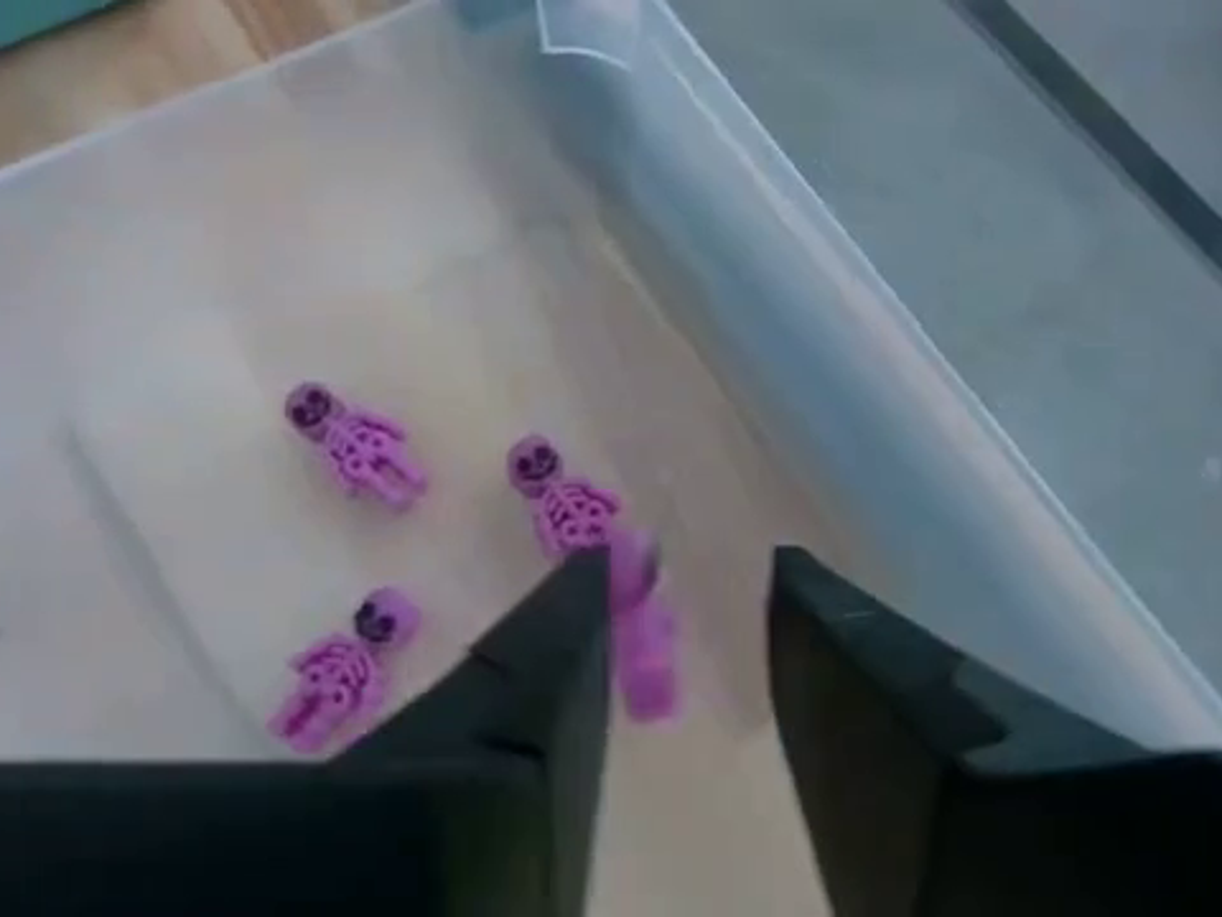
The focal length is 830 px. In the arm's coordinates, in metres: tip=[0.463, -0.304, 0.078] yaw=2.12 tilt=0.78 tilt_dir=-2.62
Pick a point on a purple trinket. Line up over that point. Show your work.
Purple trinket: at (642, 625)
Spot straight below the gripper: (665, 674)
Error right in the picture ≈ -0.005 m
Error up in the picture ≈ 0.010 m
Picture right, in the arm's axes = (cos(yaw), sin(yaw)) = (cos(2.12), sin(2.12)) = (-0.522, 0.853)
Picture up, in the arm's axes = (-sin(yaw), cos(yaw)) = (-0.853, -0.522)
Move = error right · picture right + error up · picture up = -0.005 · (-0.522, 0.853) + 0.010 · (-0.853, -0.522) = (-0.006, -0.009) m
New position = tip + move = (0.463, -0.304) + (-0.006, -0.009) = (0.457, -0.313) m
Length of the move = √((-0.006)² + (-0.009)²) = 0.011 m
Already lined up (within 0.02 m)? 0.011 < 0.02, so yes
